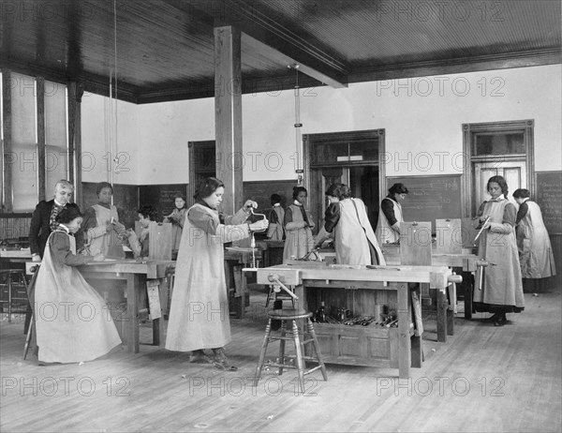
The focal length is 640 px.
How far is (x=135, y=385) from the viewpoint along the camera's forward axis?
16.3 ft

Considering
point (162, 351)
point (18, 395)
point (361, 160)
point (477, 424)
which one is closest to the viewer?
point (477, 424)

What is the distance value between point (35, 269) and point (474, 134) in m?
7.79

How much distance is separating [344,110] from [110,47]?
14.2 feet

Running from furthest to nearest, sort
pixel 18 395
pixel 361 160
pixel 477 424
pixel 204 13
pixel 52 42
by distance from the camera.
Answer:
pixel 361 160, pixel 52 42, pixel 204 13, pixel 18 395, pixel 477 424

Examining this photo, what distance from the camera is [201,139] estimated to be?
13.1 metres

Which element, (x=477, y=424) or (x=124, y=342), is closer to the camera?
(x=477, y=424)

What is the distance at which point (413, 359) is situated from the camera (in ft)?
18.0

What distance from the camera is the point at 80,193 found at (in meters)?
11.9

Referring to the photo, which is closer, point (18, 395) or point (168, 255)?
point (18, 395)

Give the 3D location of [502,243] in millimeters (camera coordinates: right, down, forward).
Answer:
(2539, 306, 7344)

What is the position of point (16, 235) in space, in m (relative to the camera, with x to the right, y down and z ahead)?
(-4.34, 0.31, 10.51)

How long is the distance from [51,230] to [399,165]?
666 cm

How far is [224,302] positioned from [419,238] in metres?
1.79

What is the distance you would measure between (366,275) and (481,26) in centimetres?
579

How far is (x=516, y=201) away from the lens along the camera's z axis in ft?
34.0

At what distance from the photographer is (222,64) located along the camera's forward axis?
27.1 ft

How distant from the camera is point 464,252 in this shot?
7.52 metres

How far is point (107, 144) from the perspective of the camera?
12.8 meters

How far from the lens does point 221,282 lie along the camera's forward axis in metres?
5.49

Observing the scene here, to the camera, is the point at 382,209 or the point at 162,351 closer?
the point at 162,351

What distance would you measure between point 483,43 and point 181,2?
517 cm

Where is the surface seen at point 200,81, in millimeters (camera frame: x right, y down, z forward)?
(-1579, -2668, 12633)
